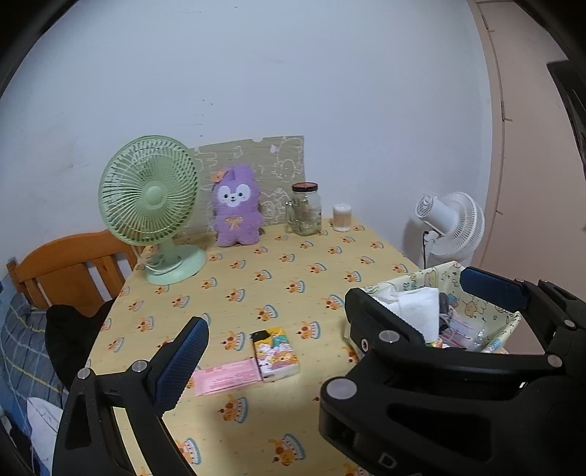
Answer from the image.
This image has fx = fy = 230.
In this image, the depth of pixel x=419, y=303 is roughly 23.2 centimeters.
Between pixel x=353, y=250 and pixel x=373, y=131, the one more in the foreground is pixel x=353, y=250.
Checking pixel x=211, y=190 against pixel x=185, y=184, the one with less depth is pixel x=185, y=184.
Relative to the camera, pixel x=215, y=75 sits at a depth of 46.0 centimeters.
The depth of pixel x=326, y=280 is 45.0 centimeters.
